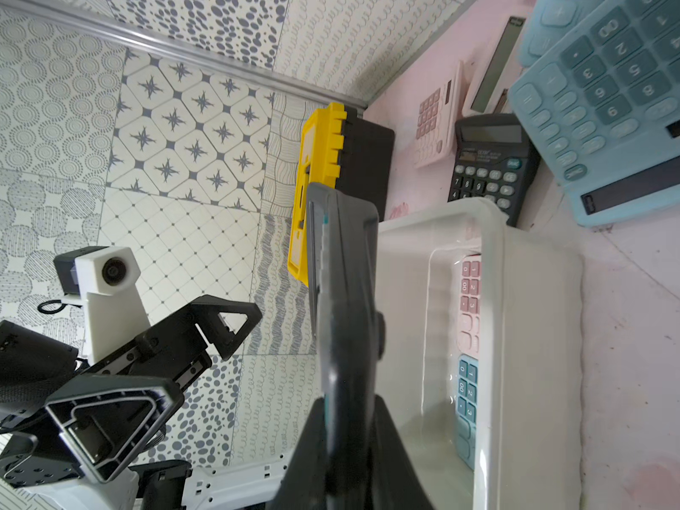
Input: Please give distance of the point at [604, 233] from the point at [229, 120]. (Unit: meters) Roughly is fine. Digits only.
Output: 0.77
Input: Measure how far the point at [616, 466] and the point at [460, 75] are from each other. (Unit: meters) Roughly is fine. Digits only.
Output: 0.43
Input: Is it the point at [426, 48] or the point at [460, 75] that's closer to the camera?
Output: point at [460, 75]
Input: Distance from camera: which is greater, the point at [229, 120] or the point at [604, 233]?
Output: point at [229, 120]
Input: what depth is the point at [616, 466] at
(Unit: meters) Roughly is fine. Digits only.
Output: 0.23
